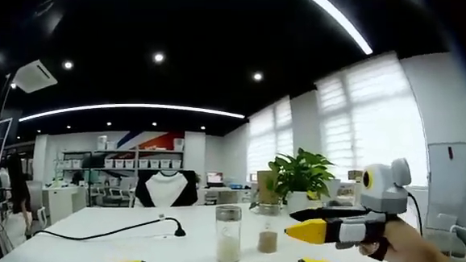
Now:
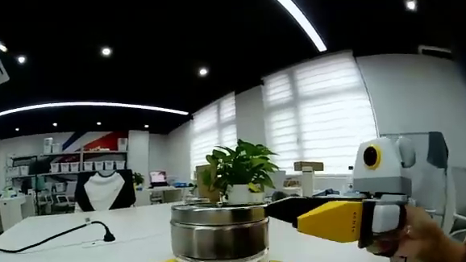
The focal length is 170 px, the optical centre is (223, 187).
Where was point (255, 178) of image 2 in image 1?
[314, 186]
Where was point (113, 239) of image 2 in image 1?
[184, 234]
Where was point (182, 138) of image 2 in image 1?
[238, 140]
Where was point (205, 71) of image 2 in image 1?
[259, 76]
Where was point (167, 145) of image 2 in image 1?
[223, 147]
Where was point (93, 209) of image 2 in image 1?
[153, 205]
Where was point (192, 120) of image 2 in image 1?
[248, 123]
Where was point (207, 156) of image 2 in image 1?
[269, 163]
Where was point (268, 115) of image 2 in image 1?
[323, 121]
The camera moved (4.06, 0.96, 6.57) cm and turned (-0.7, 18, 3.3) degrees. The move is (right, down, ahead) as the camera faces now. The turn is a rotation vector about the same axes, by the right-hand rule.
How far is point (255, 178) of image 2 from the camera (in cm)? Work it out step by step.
Match in image 1: (314, 186)
Lens distortion: too large to triangulate
Depth ≈ 87.6 cm
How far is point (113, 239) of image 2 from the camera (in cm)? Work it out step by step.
Match in image 1: (184, 234)
Lens distortion: too large to triangulate
Depth ≈ 38.7 cm
